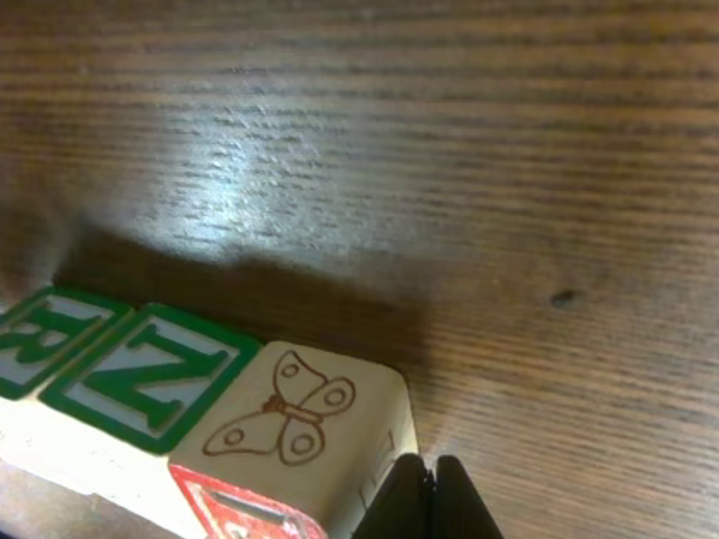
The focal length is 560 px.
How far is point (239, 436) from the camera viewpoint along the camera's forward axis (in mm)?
94

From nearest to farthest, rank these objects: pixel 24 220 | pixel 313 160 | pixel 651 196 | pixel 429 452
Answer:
pixel 651 196 → pixel 313 160 → pixel 429 452 → pixel 24 220

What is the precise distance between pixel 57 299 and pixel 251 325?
0.169 feet

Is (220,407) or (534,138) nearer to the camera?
(534,138)

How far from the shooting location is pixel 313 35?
0.232 feet

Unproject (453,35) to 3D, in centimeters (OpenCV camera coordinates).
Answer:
(1.1, -2.6, 6.2)

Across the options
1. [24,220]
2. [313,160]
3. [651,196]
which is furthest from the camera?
[24,220]

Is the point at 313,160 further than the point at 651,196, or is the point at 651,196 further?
the point at 313,160

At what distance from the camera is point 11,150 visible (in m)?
0.118

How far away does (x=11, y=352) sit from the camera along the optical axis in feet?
0.400

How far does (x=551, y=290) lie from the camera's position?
0.246ft

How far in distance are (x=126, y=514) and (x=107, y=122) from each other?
0.190 meters

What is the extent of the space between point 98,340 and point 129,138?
0.044m

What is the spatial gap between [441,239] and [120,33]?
56 millimetres

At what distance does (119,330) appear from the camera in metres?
0.119

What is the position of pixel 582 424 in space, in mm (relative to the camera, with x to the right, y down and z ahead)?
(36, 25, 87)

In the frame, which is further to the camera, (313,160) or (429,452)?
(429,452)

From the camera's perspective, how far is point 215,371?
108 millimetres

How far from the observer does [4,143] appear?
117 mm

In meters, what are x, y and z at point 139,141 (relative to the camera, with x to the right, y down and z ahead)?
(-0.036, -0.021, 0.098)

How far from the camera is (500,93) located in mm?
63

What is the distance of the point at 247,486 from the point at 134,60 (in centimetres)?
6.6

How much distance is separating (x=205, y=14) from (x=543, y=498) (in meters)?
0.099
